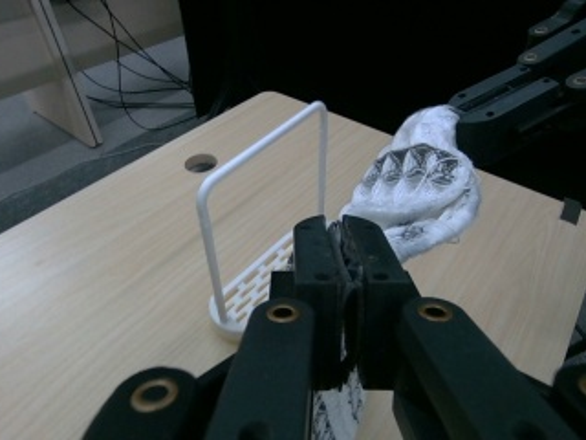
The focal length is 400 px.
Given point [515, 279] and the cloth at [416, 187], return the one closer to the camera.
The cloth at [416, 187].
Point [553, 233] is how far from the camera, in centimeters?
49.7 cm.
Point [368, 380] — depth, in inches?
3.2 in.
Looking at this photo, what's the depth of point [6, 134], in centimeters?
184.4 cm.
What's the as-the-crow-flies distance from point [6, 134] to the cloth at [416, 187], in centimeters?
221.0 cm.
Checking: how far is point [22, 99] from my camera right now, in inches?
82.2 in.
